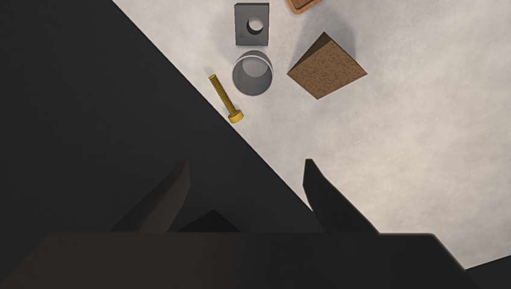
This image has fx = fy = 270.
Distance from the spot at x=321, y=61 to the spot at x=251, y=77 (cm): 13.4
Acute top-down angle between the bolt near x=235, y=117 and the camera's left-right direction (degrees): 63
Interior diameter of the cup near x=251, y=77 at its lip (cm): 6.6
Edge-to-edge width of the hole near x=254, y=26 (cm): 2.7
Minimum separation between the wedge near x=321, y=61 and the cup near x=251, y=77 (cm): 3.6
